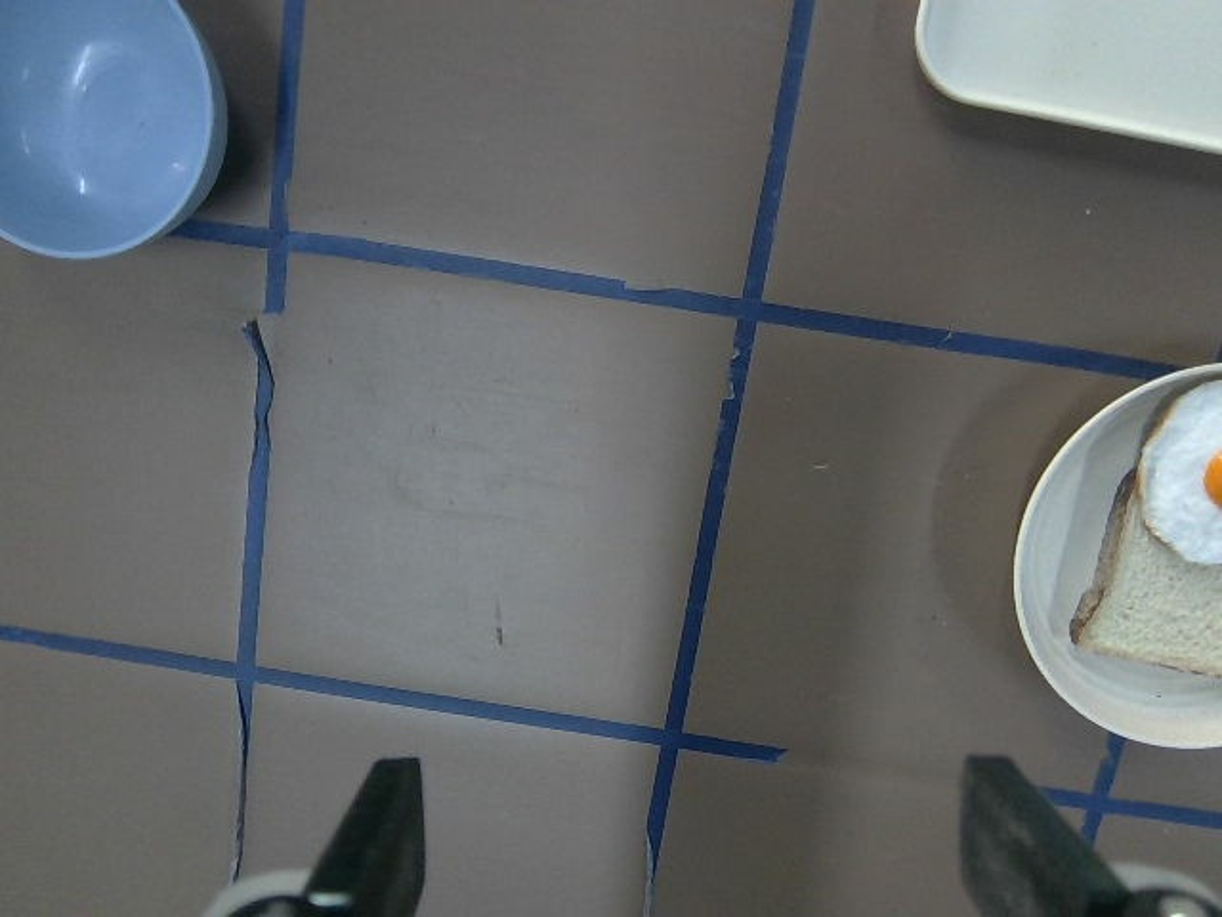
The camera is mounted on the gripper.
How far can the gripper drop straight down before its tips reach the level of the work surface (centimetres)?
31.2

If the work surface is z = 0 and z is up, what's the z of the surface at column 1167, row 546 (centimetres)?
2.2

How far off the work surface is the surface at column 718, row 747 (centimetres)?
0.0

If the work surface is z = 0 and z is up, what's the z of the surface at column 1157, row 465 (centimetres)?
2.5

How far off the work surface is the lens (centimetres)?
45.8

